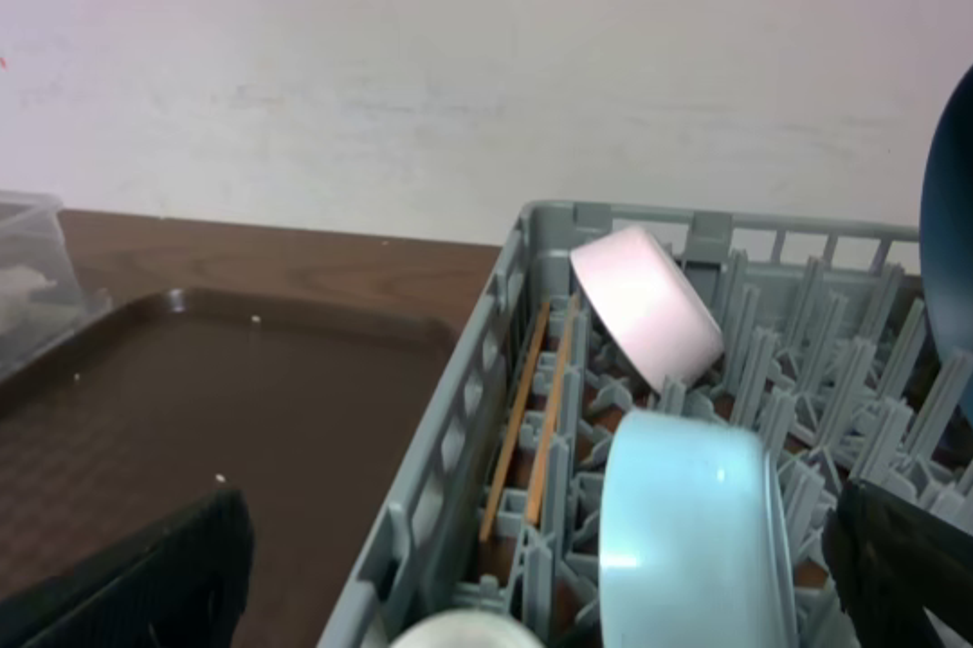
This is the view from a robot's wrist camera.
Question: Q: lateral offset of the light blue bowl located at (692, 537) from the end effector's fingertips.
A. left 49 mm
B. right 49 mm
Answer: B

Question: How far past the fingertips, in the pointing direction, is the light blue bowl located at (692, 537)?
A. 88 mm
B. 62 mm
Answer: B

